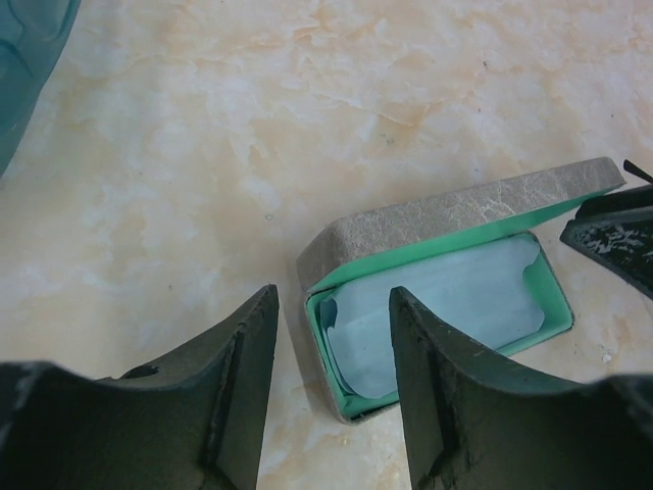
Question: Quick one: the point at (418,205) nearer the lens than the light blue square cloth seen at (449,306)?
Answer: yes

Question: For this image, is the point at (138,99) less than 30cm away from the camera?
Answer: yes

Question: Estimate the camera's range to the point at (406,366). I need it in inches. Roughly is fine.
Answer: 4in

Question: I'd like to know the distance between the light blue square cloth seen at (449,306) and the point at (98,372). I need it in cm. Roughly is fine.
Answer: 18cm

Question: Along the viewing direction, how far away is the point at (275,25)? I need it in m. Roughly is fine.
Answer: 0.27m

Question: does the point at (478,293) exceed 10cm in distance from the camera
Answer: yes

